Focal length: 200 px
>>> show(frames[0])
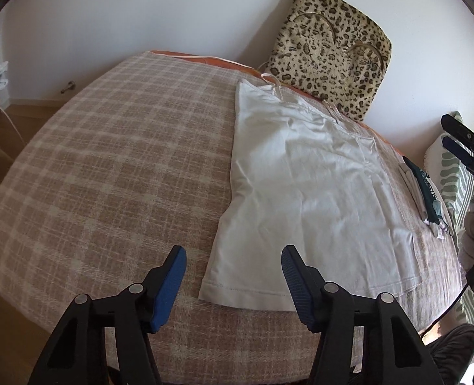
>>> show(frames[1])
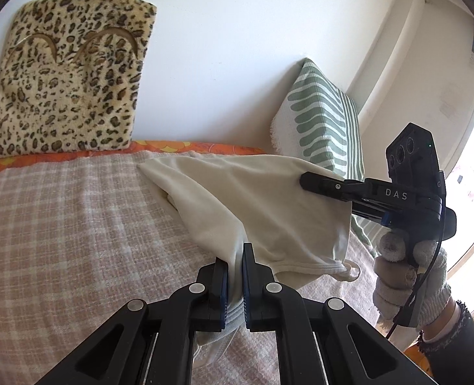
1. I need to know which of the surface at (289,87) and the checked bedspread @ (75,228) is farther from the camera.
surface at (289,87)
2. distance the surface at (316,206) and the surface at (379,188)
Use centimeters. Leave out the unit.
6.6
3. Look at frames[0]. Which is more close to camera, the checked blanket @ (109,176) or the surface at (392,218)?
checked blanket @ (109,176)
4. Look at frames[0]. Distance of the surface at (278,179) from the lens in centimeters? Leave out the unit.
22.5
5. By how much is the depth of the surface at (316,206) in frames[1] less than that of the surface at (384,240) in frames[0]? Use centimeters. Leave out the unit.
5.6
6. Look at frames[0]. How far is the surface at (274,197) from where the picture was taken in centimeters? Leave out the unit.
20.7
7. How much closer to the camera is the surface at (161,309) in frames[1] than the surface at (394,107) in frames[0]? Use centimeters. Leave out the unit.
50.6
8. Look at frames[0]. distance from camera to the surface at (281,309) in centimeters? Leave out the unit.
13.8
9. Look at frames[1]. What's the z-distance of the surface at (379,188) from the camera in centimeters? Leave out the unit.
13.2
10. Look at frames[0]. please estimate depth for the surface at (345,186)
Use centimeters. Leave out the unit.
27.2
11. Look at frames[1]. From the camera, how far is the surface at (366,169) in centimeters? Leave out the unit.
119.7
